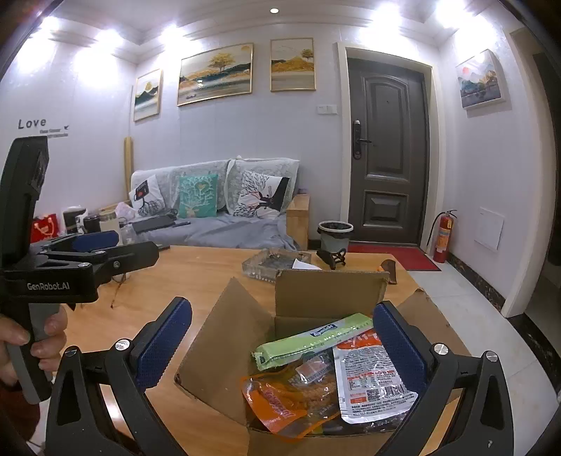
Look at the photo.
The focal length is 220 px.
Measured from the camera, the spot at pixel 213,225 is 59 inches away.
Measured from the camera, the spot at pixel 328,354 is 7 inches away.
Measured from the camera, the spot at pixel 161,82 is 65 inches away.
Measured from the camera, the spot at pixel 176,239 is 51 inches away.
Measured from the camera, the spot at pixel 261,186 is 66 inches away.
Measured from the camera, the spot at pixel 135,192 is 73 inches away.
